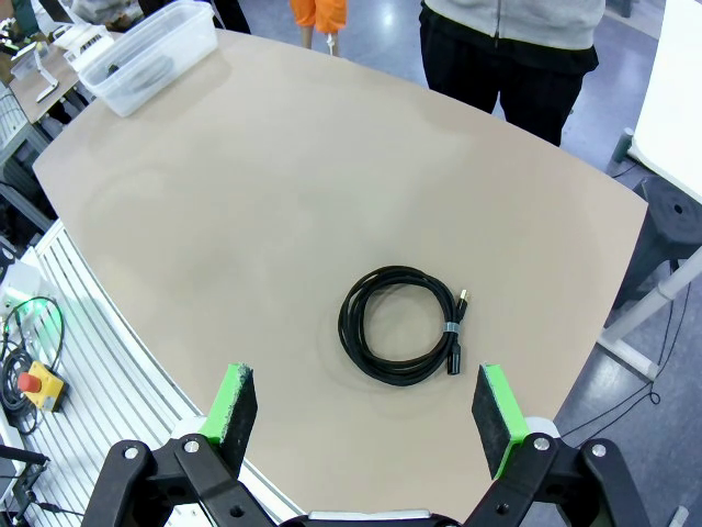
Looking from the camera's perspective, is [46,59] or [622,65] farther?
[622,65]

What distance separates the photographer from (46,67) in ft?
4.867

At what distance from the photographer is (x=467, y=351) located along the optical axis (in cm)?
42.7

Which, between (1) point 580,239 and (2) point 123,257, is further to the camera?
(2) point 123,257

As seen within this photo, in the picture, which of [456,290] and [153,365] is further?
[153,365]

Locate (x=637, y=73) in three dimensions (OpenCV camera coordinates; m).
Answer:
(1.803, -1.274, 1.808)

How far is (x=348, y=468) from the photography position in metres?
0.389

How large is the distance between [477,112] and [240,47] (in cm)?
57.0

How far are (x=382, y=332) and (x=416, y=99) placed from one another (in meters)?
0.400

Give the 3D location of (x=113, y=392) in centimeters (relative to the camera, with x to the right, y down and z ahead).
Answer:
(-44.7, 22.0, 62.5)

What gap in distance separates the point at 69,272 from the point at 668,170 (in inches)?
49.09

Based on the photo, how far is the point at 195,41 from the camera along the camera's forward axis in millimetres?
738

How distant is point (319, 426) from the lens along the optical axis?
0.414 meters

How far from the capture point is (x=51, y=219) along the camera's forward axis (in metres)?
1.727

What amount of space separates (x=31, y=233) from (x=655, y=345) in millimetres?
3110

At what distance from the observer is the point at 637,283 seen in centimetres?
116.5

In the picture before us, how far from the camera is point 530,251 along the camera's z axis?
46.7cm
